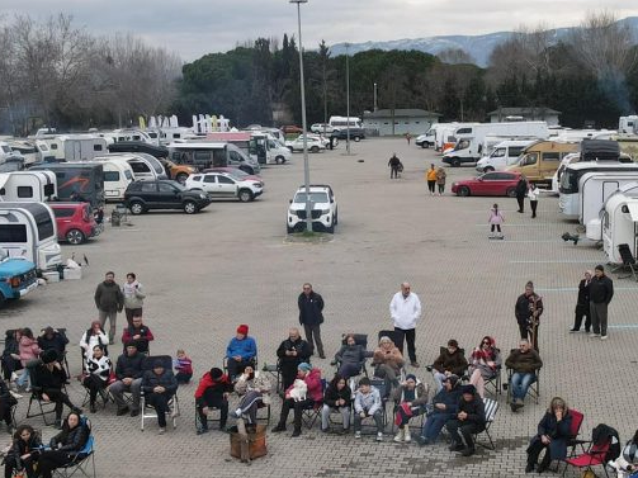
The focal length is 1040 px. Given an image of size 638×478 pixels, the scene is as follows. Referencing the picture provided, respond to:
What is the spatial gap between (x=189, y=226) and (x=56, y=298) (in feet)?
42.5

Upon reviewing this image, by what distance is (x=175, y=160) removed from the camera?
5314cm

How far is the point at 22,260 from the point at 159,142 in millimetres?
41197

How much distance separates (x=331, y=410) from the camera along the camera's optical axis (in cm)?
1401

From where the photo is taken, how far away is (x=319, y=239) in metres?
31.5

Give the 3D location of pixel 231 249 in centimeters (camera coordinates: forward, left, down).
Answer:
(3020, 253, 30)

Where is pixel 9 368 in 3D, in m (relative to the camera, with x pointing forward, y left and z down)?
(15.37, 4.54, 1.91)

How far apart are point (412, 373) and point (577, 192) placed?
18910mm

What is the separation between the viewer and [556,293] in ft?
73.6

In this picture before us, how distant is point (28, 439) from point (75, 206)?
20.9 meters

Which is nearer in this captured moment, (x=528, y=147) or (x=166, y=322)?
(x=166, y=322)

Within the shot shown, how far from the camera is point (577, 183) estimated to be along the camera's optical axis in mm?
34211

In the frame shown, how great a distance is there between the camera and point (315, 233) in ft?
106

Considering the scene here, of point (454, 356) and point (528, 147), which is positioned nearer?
point (454, 356)

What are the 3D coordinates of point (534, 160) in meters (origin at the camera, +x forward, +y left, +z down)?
(46.63, -9.76, -3.55)

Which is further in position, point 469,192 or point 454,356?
point 469,192

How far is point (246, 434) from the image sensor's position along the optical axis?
12.8 metres

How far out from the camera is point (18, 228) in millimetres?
24609

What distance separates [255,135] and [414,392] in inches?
2072

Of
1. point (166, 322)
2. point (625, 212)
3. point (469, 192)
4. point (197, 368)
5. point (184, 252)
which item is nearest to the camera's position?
point (197, 368)

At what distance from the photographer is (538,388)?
15.3 metres

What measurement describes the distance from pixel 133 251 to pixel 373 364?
16.4 metres

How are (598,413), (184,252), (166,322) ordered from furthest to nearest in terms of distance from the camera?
(184,252) > (166,322) > (598,413)
